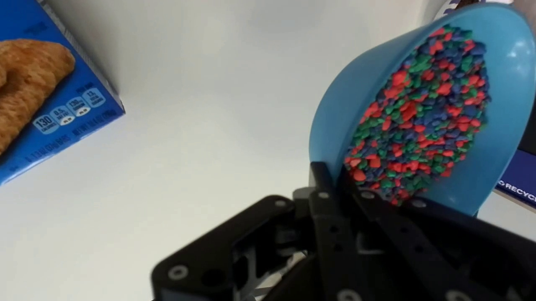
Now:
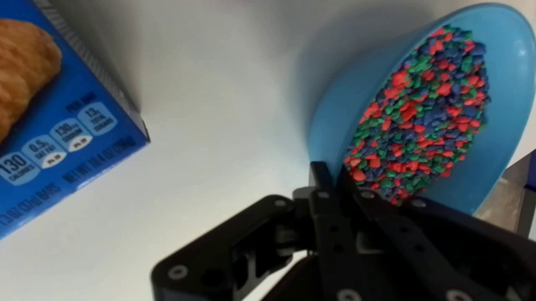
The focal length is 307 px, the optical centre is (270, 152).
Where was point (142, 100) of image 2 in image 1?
[120, 86]
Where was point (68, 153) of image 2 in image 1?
[75, 117]
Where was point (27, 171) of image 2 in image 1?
[52, 126]
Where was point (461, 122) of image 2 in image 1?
moved
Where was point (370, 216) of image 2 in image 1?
on the gripper
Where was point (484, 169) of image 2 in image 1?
moved
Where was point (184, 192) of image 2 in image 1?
[149, 151]
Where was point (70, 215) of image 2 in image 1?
[69, 161]
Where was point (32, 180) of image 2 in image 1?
[54, 132]
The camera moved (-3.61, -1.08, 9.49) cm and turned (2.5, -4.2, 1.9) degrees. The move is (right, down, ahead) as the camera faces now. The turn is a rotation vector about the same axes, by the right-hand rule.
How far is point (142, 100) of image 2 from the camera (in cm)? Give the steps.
In image 1: (120, 86)
Lens distortion: small
Corrected for the turn = (120, 86) rotated by (-2.5, 4.2, -1.9) degrees = (146, 106)
Parallax in y = 106 - 100 = 6 px, too small to triangulate
Depth by eye ≈ 16.3 cm
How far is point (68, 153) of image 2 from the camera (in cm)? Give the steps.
In image 1: (75, 117)
Lens distortion: small
Corrected for the turn = (75, 117) rotated by (-2.5, 4.2, -1.9) degrees = (105, 138)
Parallax in x = 105 - 68 = 37 px
Pixels from centre = 105 - 270 = -165 px
Depth = (focal length * move right - pixels from centre * move ahead) / parallax = (307 * (-3.61) - (-165) * 9.49) / 37 = (-1108.27 - (-1565.85)) / 37 = 457.58 / 37 = 12.4 cm
